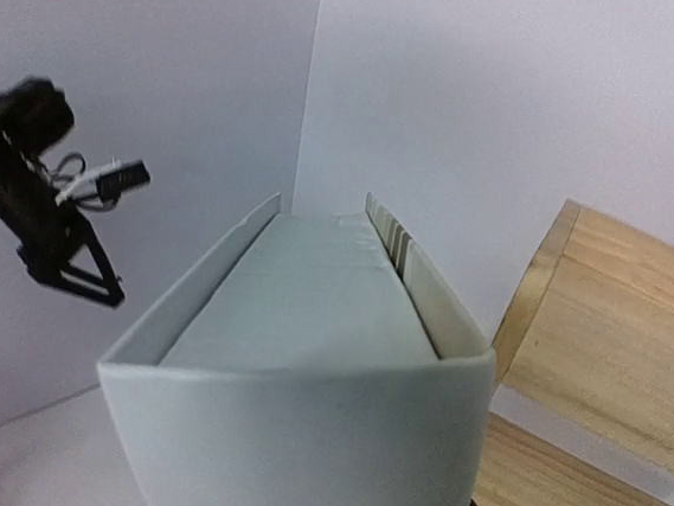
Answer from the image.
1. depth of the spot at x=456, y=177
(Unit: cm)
57.5 cm
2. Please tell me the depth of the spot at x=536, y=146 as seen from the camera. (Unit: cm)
48.7 cm
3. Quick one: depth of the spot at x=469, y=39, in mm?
498 mm
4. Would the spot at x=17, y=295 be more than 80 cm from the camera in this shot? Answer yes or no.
No
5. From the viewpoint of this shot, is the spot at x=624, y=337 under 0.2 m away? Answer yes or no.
No
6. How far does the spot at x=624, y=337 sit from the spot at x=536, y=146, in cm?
32.5 cm
